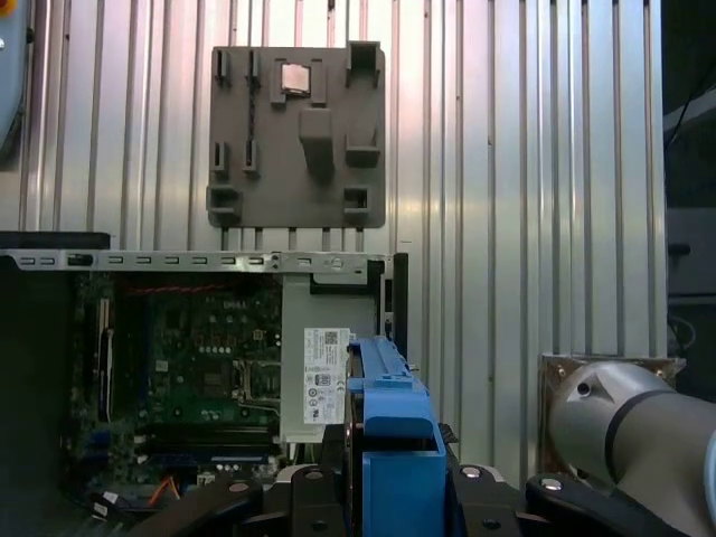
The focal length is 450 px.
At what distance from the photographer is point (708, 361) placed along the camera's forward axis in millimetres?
1319

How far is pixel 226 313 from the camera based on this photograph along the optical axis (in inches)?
19.78

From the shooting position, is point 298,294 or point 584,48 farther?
point 584,48

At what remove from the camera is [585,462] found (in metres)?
0.464

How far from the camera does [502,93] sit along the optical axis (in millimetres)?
544

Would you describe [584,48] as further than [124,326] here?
Yes

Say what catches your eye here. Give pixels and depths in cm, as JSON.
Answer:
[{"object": "blue rails", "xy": [387, 403], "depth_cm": 12.4}]

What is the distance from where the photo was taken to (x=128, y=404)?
17.96 inches

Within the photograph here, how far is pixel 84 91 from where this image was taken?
20.82 inches

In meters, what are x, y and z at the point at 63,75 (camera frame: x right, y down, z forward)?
(-0.355, -0.242, 0.531)

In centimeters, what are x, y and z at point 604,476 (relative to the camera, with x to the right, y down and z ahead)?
(25.0, 20.2, 44.1)

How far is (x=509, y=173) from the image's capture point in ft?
1.768

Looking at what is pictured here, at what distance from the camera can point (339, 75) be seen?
53.0 cm

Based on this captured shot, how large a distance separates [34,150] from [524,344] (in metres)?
0.630

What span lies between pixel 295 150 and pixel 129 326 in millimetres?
268

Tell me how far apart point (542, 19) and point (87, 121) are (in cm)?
57.4

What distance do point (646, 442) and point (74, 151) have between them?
67.3 cm

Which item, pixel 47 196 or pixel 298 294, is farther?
pixel 47 196
